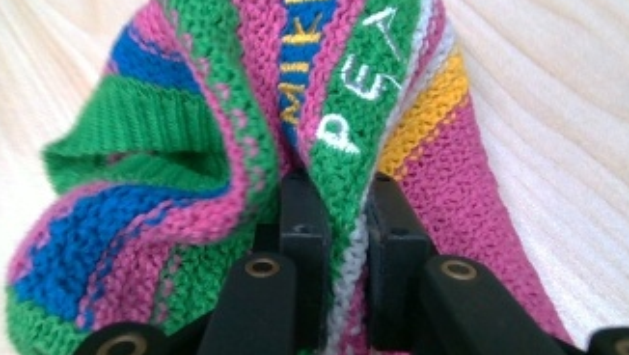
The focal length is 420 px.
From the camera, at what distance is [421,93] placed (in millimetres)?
106

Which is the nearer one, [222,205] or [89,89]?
[222,205]

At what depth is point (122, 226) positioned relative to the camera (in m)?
0.088

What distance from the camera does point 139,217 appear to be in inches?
3.51

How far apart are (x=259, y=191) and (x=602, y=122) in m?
0.112

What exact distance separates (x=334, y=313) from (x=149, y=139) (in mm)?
63

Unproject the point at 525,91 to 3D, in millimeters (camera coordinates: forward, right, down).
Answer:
(139, 68, -28)

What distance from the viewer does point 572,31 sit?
0.468ft

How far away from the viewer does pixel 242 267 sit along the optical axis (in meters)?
0.069

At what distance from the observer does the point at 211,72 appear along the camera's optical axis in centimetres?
8.9

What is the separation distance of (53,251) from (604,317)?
14.1 centimetres

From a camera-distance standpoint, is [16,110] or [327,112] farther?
[16,110]

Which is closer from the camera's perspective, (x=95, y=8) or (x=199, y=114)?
(x=199, y=114)

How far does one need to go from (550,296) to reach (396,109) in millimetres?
74

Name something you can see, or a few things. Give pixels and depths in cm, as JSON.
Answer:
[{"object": "hat", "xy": [271, 112], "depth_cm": 9.4}]

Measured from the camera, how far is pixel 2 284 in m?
0.136

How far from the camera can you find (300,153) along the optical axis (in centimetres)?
9.3

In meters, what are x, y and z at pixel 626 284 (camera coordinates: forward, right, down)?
(0.122, 0.087, 0.030)
